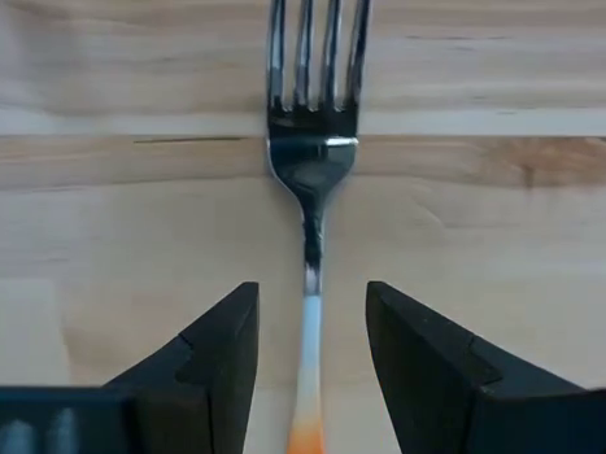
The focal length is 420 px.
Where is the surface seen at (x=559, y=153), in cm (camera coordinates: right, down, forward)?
(7.7, -2.2, 13.1)

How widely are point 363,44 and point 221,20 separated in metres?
0.039

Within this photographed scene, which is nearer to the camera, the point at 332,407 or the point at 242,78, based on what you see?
the point at 242,78

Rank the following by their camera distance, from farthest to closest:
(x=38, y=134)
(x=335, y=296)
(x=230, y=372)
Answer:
(x=335, y=296) > (x=38, y=134) > (x=230, y=372)

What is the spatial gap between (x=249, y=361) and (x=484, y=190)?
9.0 centimetres

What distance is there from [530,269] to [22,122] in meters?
0.163

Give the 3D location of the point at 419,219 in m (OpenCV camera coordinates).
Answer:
(0.036, -0.002, 0.134)

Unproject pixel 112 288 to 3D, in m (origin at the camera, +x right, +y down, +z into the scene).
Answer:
(-0.061, 0.020, 0.132)

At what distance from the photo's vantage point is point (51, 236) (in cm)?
12.4

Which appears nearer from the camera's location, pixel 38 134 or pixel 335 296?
pixel 38 134

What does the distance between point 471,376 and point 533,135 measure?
0.093m

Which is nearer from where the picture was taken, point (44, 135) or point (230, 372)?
point (230, 372)

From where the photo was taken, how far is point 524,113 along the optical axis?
12.6 cm

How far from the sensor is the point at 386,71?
11.8 centimetres

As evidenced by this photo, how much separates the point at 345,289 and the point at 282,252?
0.99 inches

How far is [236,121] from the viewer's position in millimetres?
118

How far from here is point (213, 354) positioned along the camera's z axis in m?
0.066

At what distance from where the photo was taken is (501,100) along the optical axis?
0.406 feet

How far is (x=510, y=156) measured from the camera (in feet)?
0.426

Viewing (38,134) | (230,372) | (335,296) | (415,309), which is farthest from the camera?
(335,296)

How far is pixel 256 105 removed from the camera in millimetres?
117

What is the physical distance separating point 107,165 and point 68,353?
0.223ft

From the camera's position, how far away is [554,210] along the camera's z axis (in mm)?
137
